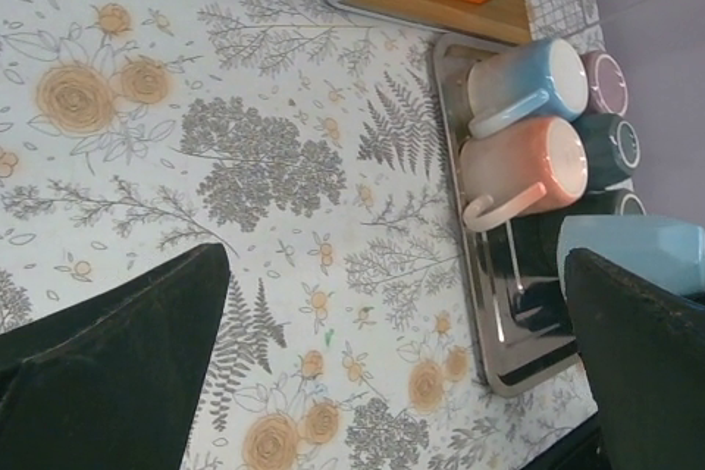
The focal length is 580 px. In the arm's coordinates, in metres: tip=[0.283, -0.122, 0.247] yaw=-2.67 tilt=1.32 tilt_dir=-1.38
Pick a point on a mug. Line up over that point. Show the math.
Mug: pixel (536, 78)
Where the gripper would land: (85, 315)
Offset right in the picture ≈ 0.314 m
Offset up in the picture ≈ 0.227 m
Picture right, in the arm's axes = (cos(yaw), sin(yaw)) = (cos(-2.67), sin(-2.67)) = (-0.891, -0.454)
Picture up, in the arm's axes = (-sin(yaw), cos(yaw)) = (0.454, -0.891)
Move = offset right * picture right + offset up * picture up = 0.314 * (-0.891, -0.454) + 0.227 * (0.454, -0.891) = (-0.177, -0.345) m
Target = tip + move = (0.283, -0.122) + (-0.177, -0.345) = (0.106, -0.467) m
Distance to move = sqrt((-0.177)^2 + (-0.345)^2) = 0.388 m
Lined up before the move (within 0.02 m)? 0.388 >= 0.02, so no
